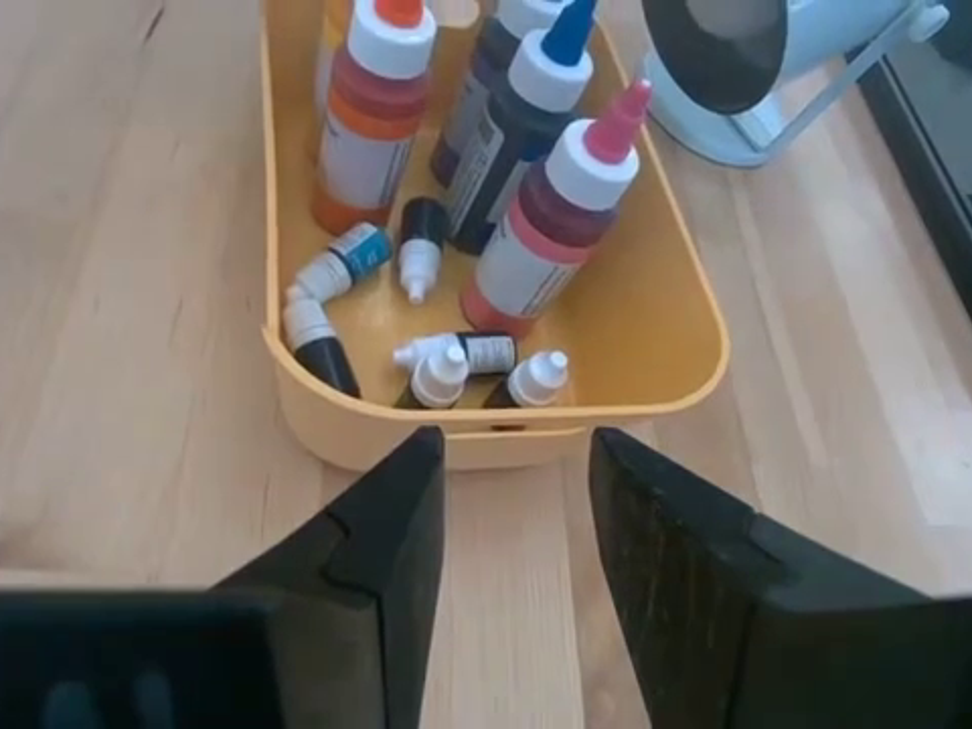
Is the target, the orange tray @ (442, 308), left or right of where the fingers are?
Left.
Estimate how much forward motion is left before the fingertips come level with the orange tray @ (442, 308).
Around 0.178m.
